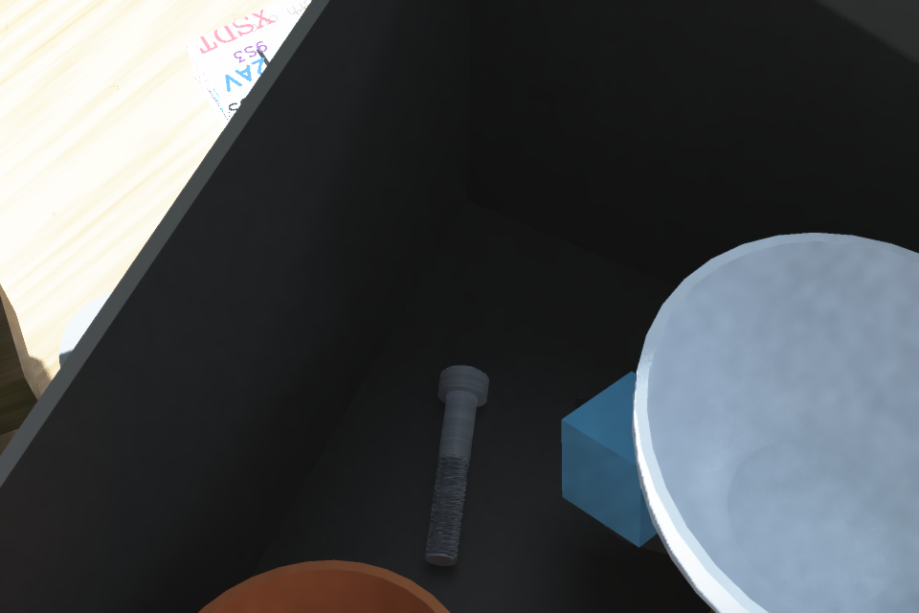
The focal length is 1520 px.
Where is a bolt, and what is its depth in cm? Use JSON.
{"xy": [454, 459], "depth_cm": 55.1}
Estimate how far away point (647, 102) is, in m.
0.513
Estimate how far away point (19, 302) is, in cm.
60.3
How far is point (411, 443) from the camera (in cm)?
57.0
